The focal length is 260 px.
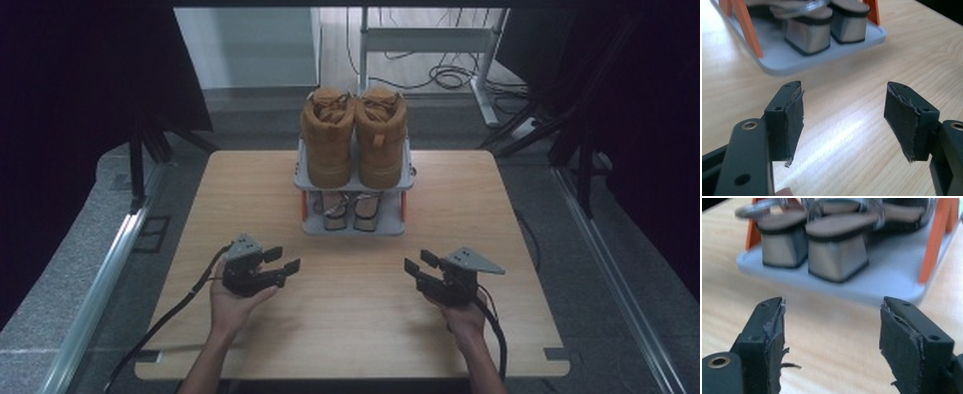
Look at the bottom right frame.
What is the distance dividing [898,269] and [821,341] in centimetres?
11.5

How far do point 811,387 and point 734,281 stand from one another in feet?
0.620

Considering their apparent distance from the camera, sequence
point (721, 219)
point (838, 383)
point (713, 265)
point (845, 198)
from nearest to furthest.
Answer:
point (838, 383) → point (845, 198) → point (713, 265) → point (721, 219)

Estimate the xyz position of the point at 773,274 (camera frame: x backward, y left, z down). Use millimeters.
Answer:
(-300, 70, -26)

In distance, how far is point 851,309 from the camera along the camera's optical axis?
0.808 ft

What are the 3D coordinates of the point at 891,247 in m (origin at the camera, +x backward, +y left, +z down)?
(-0.312, -0.069, -0.058)

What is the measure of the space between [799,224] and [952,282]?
0.546 ft

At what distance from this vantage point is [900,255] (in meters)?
0.293

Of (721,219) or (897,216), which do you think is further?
(721,219)

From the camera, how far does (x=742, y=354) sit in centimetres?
7.0

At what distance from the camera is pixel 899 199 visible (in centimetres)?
37.7

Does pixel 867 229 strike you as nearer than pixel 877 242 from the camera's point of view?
Yes

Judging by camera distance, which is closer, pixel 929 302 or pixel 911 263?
pixel 929 302

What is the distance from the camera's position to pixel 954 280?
0.261 meters

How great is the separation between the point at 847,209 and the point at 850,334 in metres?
0.138

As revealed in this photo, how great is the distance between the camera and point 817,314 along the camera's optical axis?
9.74 inches

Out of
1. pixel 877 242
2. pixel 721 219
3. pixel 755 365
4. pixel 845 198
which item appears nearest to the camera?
pixel 755 365

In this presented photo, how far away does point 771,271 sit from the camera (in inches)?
11.92

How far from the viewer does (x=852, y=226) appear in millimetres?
244

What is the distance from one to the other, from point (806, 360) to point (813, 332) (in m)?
0.031

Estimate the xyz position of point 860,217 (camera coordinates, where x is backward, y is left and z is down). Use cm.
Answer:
(-26.3, -2.8, -7.9)

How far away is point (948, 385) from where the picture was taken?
72 millimetres

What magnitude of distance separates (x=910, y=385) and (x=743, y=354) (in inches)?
2.02
